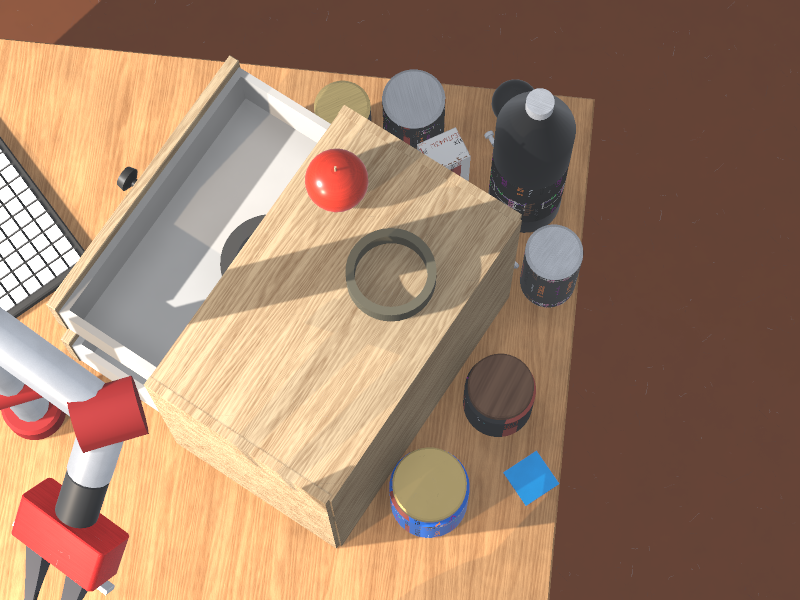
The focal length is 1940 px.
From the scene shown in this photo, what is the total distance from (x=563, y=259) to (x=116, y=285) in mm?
502

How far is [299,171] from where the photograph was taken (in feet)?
6.741

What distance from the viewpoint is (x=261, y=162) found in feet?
7.063

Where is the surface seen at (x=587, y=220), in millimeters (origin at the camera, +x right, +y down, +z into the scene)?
(316, -134, 3277)

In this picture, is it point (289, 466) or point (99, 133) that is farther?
point (99, 133)

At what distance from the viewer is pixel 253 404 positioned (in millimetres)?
1985

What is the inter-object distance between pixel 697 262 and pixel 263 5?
0.874 metres

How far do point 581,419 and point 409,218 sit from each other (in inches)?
47.70

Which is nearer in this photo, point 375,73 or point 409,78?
point 409,78

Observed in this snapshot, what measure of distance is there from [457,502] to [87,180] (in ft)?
2.019

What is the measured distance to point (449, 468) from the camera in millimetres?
2154

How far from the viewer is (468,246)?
2030 mm

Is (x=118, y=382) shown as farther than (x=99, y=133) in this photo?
No

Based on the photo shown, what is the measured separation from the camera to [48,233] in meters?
2.323

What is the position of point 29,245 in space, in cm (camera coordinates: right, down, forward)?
(-44.2, -6.5, 231.9)

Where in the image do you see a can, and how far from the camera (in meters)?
(551, 265), 2.198 meters

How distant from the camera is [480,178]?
235.6 cm

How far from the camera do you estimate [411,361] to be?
199.6cm
